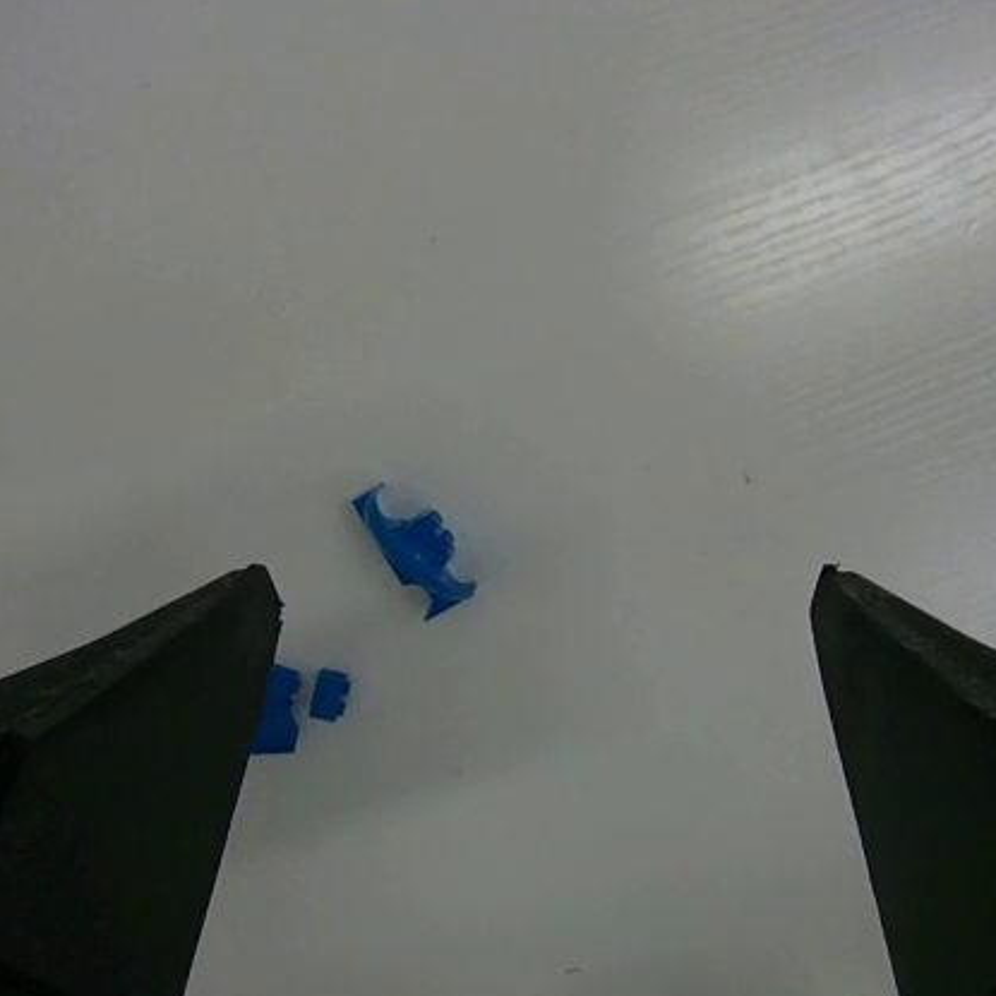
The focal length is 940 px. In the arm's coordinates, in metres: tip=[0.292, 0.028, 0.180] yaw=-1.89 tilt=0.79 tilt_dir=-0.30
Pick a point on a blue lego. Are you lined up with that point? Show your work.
Blue lego: pixel (416, 546)
Spot straight below the gripper: (572, 488)
Error right in the image: about -0.049 m
Error up in the image: about -0.016 m
Image right, in the arm's axes = (cos(yaw), sin(yaw)) = (cos(-1.89), sin(-1.89)) = (-0.314, -0.949)
Image up, in the arm's axes = (-sin(yaw), cos(yaw)) = (0.949, -0.314)
Move = error right * image right + error up * image up = -0.049 * (-0.314, -0.949) + (-0.016) * (0.949, -0.314) = (0.000, 0.052) m
Target = tip + move = (0.292, 0.028) + (0.000, 0.052) = (0.292, 0.080) m
Distance to move = sqrt(0.000^2 + 0.052^2) = 0.052 m
Lined up (within 0.02 m)? 0.052 >= 0.02, so no
